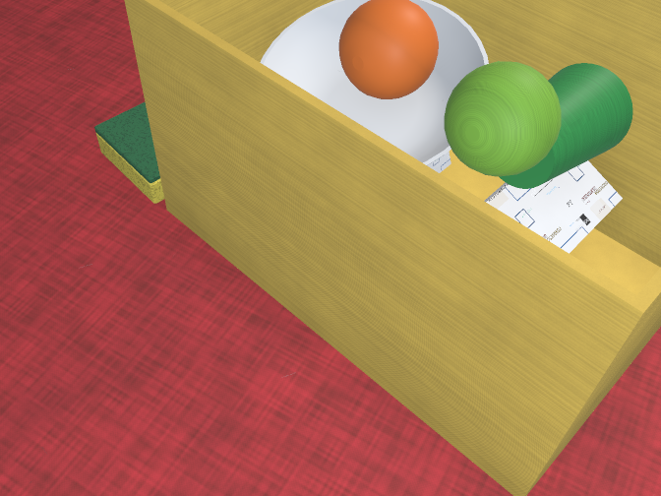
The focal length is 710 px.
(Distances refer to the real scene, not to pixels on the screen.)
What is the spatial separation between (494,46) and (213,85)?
268 millimetres

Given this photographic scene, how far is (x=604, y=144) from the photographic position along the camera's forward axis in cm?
51.7

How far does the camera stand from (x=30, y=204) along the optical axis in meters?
0.640

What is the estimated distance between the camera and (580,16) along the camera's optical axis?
0.537 m

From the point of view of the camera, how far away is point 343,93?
0.555 metres

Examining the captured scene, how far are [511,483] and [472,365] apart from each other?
0.103 m

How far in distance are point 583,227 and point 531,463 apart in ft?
0.645

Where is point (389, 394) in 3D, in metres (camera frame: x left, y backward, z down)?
(-0.043, -0.530, 0.109)

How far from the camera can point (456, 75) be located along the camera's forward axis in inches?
20.95

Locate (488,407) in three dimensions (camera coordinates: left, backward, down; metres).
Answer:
(-0.098, -0.445, 0.099)

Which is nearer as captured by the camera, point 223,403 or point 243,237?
point 223,403

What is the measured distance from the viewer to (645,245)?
0.613 meters

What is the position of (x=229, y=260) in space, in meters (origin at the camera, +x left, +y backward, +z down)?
(0.086, -0.604, 0.010)

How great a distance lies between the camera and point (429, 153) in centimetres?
50.3

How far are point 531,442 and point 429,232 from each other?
14.9 centimetres

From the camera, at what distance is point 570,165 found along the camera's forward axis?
1.629ft

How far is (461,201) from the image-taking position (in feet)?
1.167

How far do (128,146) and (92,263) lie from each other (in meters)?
0.118

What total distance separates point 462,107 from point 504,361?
0.152 m
